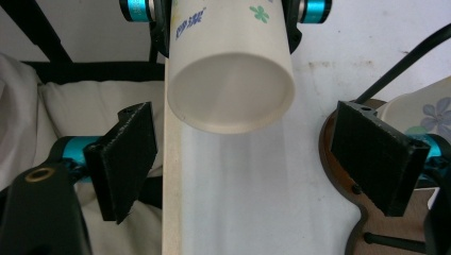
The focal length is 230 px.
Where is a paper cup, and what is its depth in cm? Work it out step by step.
Position in the image: (231, 88)
Endpoints: (169, 66), (290, 66)
Apparent span = 290 - 169 = 121 px
Physical span ≈ 4.8 cm
Distance = focal length × physical span / apparent span = 230 × 4.8 / 121 = 9.1 cm
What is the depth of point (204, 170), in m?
0.208
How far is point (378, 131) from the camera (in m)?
0.077
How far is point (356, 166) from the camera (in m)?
0.089
